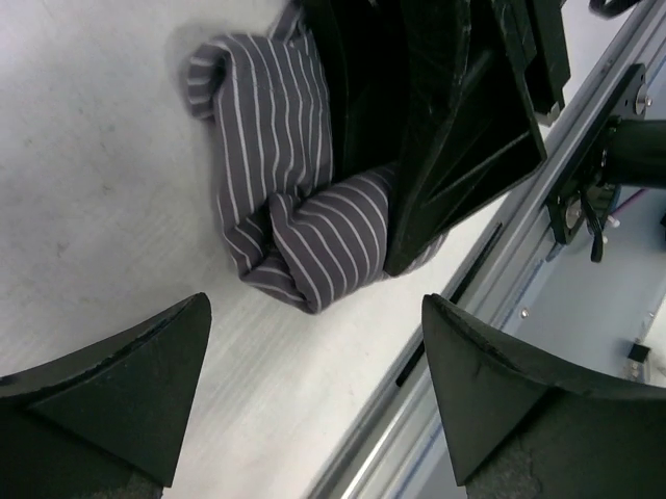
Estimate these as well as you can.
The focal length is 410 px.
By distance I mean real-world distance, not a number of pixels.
the spot at pixel 313,50 to the spot at pixel 79,200 dist	10.5 cm
excess range of the spot at pixel 628,341 relative to the spot at pixel 479,425	57.9 cm
farther object (the spot at pixel 71,419 | the spot at pixel 79,200)	The spot at pixel 79,200
distance from camera to the spot at pixel 313,50	16.6 cm
farther one between the spot at pixel 146,408 and the spot at pixel 404,294	The spot at pixel 404,294
3D distance between the spot at pixel 404,294 and the spot at pixel 628,341	62.1 cm
the spot at pixel 479,425 to the spot at pixel 71,419 dist	8.2 cm
